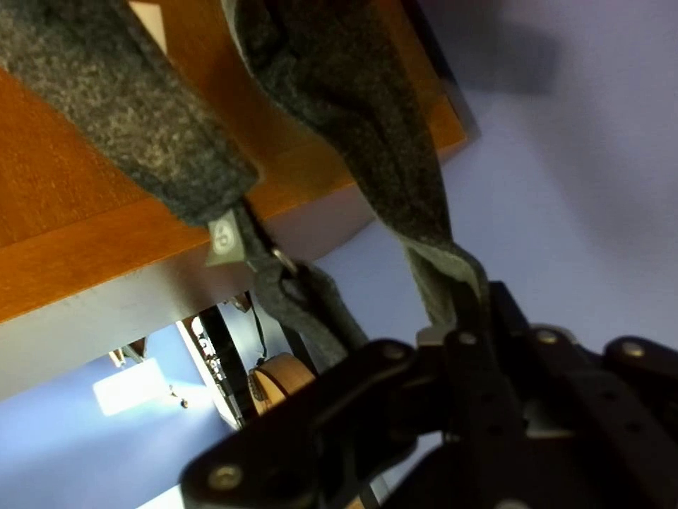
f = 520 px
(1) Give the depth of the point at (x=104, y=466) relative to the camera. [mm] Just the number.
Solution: 3126
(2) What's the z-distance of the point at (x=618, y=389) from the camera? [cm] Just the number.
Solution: 9.3
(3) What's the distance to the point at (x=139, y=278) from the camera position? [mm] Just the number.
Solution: 289
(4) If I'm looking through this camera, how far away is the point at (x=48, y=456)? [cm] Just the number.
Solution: 302.8
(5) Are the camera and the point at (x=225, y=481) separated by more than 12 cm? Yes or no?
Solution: no
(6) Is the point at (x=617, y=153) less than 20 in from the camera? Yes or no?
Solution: yes
